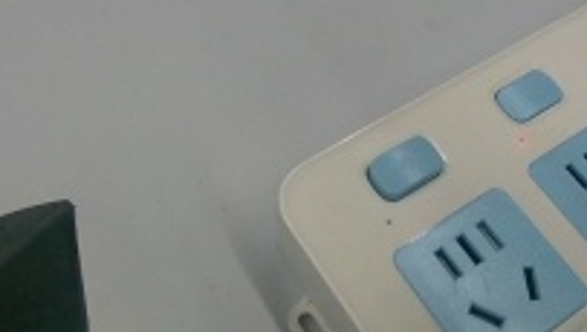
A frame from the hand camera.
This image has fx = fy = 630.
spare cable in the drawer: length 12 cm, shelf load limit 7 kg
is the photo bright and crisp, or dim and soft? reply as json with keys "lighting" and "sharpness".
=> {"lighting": "dim", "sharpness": "soft"}
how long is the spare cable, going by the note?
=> the note says the spare cable is 12 cm long.
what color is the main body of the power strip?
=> it's an off-white or cream color.
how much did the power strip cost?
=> i can't tell the price from a photo.
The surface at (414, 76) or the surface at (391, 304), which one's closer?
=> the surface at (391, 304)
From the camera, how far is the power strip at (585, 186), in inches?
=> roughly 5.9in
